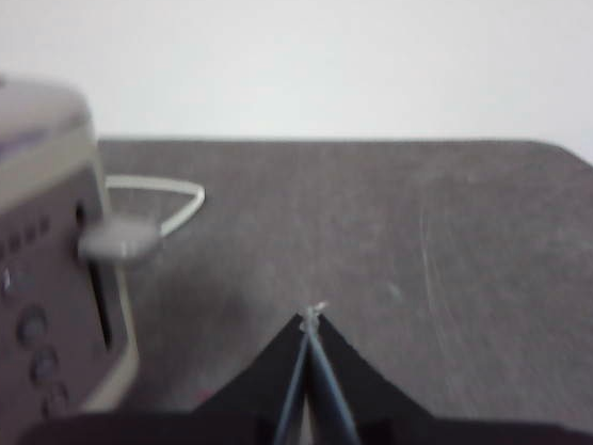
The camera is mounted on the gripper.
Q: If I'm looking through this camera, how far away is the point at [290, 179], in m?
A: 0.600
Q: If I'm looking through this camera, how far away is the point at [290, 285], in m?
A: 0.396
Q: If I'm looking through this camera, how far away is the point at [522, 187], in m?
A: 0.577
